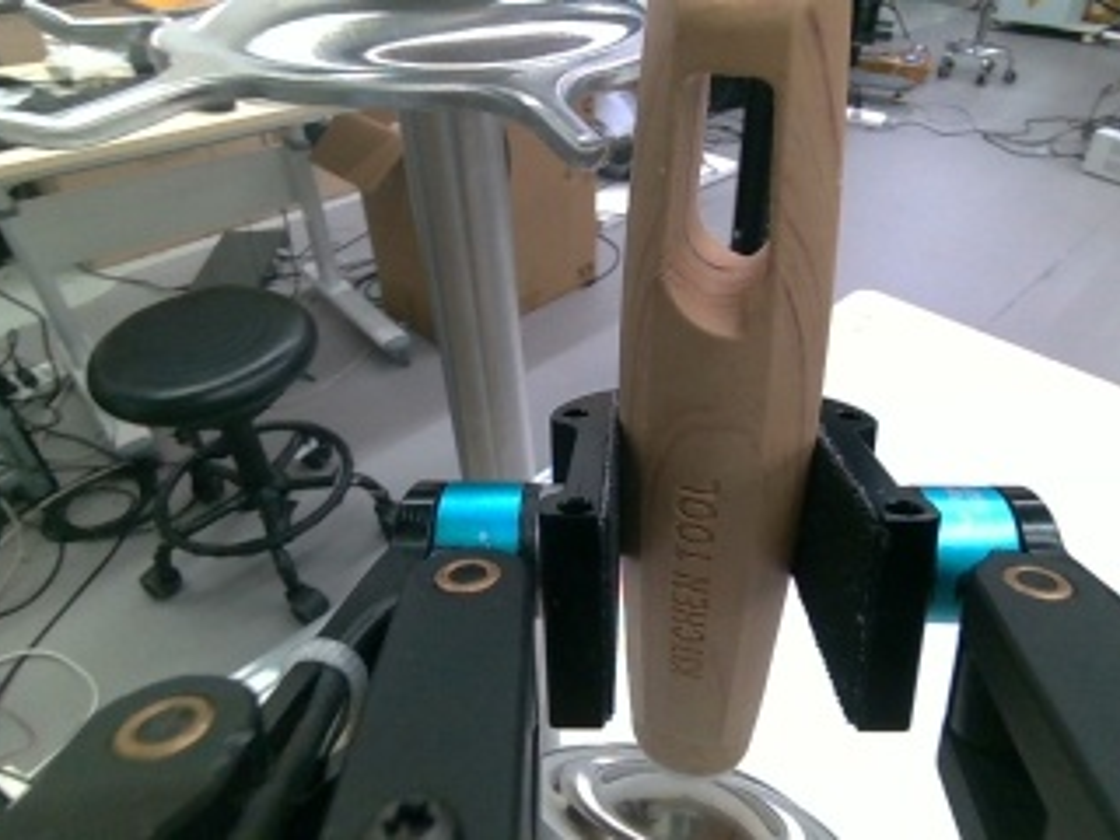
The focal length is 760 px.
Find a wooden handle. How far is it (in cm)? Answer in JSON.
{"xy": [722, 309], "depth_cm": 8.4}
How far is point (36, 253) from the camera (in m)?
1.589
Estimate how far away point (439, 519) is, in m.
0.084
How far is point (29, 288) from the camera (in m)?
1.961
